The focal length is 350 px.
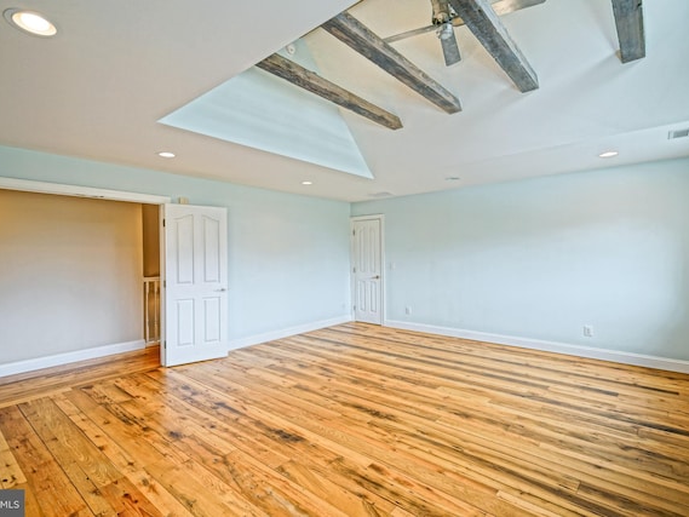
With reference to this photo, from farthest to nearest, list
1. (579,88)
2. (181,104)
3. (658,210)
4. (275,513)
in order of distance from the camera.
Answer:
1. (658,210)
2. (579,88)
3. (181,104)
4. (275,513)

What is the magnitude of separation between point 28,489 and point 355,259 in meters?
5.80

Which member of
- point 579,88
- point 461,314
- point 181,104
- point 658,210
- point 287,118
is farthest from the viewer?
point 461,314

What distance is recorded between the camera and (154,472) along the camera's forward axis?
2.19 metres

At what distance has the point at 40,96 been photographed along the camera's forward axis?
2.27 metres

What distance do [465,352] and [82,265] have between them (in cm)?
544

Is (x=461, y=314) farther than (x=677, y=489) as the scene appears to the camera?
Yes

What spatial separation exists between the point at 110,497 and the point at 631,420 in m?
3.87

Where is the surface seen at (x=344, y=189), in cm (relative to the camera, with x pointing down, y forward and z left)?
(-115, 579, 1)

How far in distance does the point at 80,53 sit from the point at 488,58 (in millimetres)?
2893

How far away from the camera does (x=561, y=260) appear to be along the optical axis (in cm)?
500

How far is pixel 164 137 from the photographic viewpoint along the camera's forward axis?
122 inches

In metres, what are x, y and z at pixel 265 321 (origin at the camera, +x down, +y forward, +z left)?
(1.02, 5.61, 1.29)

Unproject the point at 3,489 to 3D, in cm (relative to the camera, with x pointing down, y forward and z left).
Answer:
(138, 199, 204)

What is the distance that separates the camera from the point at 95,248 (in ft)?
15.6

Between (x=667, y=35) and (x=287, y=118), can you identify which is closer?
(x=667, y=35)

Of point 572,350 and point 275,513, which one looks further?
point 572,350

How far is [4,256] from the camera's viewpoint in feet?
13.2

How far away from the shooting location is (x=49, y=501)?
189 centimetres

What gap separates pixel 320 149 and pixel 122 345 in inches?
157

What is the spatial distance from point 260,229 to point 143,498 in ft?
13.3

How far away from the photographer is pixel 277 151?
3705mm

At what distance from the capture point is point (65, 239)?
4499 millimetres
